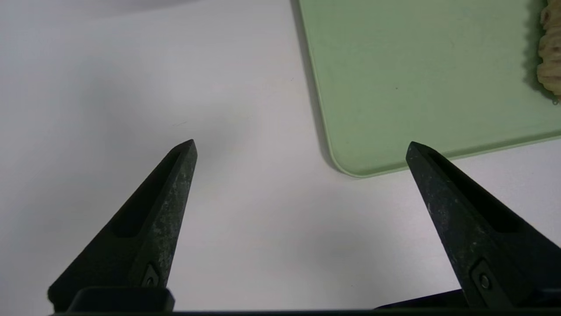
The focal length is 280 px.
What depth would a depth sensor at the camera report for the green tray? 12.0 inches
